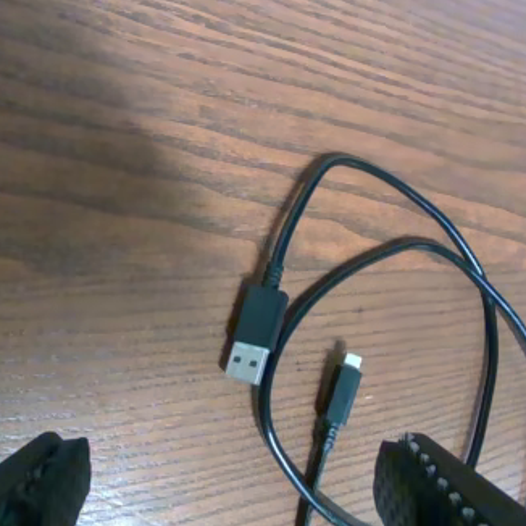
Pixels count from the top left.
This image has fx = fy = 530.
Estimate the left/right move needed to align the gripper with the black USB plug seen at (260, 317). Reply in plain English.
The left/right displacement of the black USB plug seen at (260, 317) relative to the tool tip is 1 cm to the right.
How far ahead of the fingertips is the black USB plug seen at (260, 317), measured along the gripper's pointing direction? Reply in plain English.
Depth-wise, along the approach, the black USB plug seen at (260, 317) lies in front of the fingers by 9 cm.
